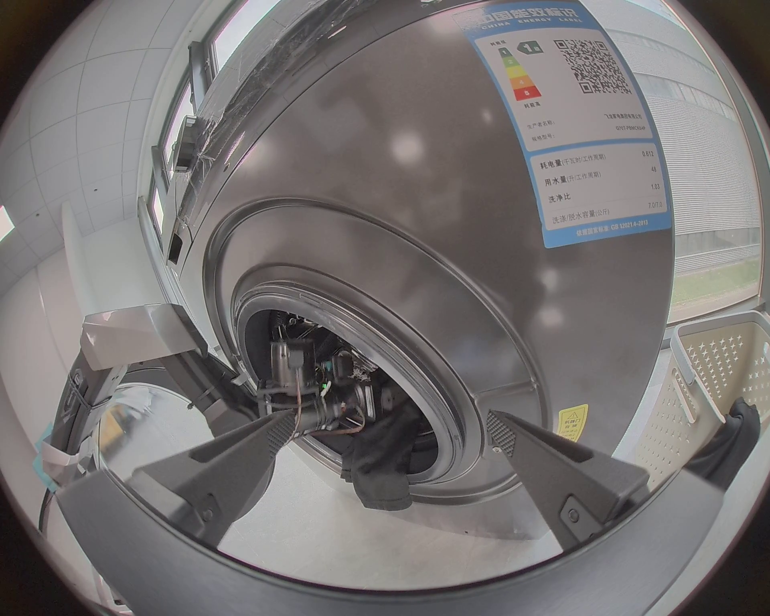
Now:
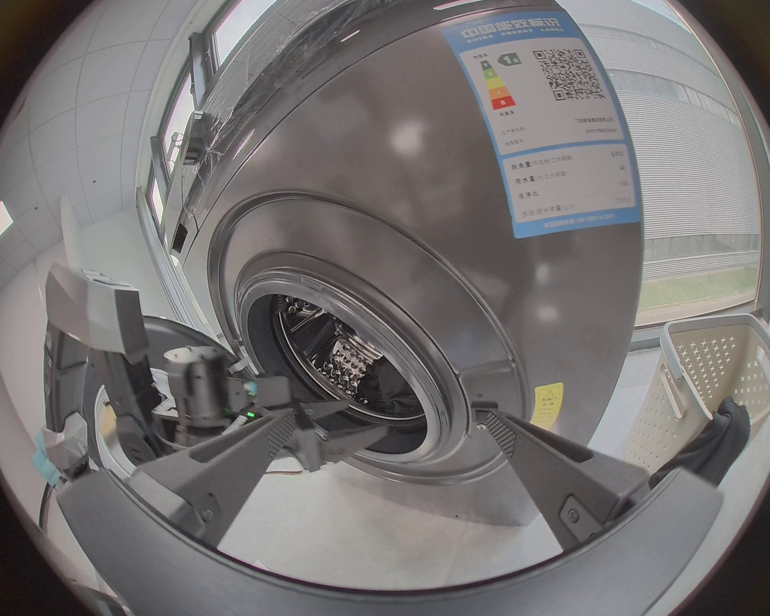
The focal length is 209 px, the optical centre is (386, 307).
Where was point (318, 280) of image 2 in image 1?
[316, 294]
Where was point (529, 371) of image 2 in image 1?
[550, 389]
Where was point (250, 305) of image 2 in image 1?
[247, 320]
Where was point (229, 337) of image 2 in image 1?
[227, 351]
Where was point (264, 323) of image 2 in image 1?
[262, 338]
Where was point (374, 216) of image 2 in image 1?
[377, 222]
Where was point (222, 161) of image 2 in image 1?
[214, 167]
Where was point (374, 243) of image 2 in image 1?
[378, 252]
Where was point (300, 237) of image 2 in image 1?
[297, 248]
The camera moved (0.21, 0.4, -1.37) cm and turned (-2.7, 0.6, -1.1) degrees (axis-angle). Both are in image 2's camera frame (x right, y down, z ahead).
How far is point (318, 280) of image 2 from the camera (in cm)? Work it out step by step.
Same point in image 1: (316, 294)
Lens distortion: small
Corrected for the turn = (316, 294) rotated by (2.7, -0.6, 1.1) degrees = (314, 283)
Shift in x = 314 - 318 = -4 px, too small to triangulate
Estimated depth ≈ 16.1 cm
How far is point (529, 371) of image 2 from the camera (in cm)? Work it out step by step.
Same point in image 1: (550, 389)
Lens distortion: too large to triangulate
Estimated depth ≈ 11.3 cm
